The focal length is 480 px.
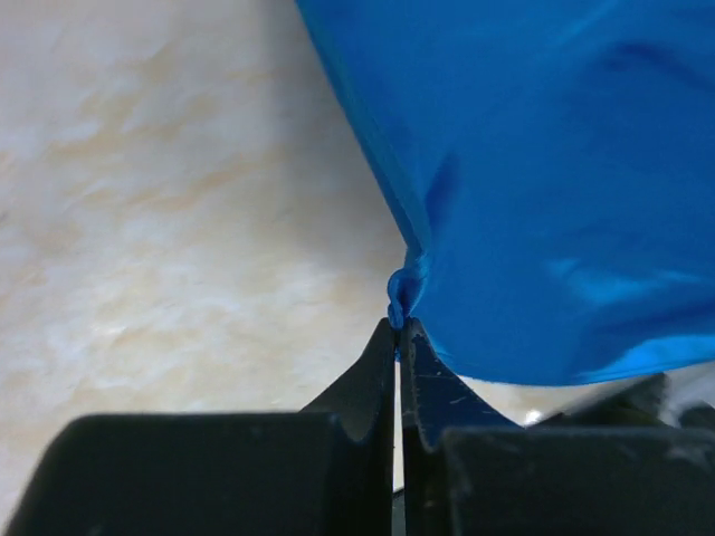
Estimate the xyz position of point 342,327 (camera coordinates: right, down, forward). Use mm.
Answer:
(-9, 38, 307)

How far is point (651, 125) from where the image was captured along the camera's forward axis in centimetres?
29.7

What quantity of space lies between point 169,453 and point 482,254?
253 millimetres

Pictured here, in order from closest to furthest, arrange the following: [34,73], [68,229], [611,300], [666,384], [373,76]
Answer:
1. [34,73]
2. [68,229]
3. [373,76]
4. [611,300]
5. [666,384]

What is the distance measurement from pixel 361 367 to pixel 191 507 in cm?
7.3

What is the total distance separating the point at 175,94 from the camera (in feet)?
0.75

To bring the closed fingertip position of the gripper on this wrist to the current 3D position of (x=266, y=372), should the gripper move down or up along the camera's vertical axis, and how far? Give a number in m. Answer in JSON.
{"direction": "down", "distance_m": 0.042}

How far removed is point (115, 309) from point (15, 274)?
4.2 cm

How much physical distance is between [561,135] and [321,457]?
292mm

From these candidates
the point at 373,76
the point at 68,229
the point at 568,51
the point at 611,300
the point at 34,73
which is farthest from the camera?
the point at 611,300

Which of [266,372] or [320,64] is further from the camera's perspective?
[266,372]

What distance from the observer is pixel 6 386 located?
9.08 inches

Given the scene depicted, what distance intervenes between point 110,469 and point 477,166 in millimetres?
259

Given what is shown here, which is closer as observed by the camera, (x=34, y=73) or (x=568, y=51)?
(x=34, y=73)

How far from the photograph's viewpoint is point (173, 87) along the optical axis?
0.742ft

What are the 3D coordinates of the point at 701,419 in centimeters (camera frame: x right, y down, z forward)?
(32.8, 14.5, 42.9)

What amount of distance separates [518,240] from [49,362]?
0.814ft

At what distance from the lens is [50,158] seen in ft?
0.70

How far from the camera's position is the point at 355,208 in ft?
0.94

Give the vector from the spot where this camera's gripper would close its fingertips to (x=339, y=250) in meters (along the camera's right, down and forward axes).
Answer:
(-0.024, -0.030, 0.142)

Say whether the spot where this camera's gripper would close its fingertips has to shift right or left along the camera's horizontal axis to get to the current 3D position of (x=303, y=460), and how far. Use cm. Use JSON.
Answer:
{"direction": "left", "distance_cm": 1.7}

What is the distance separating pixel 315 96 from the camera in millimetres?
258

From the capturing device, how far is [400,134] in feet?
0.83

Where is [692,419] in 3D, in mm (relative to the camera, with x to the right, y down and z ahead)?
(326, 148, 439)

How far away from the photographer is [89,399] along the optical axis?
0.816 ft

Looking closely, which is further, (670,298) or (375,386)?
(670,298)

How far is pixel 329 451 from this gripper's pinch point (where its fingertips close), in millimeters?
116
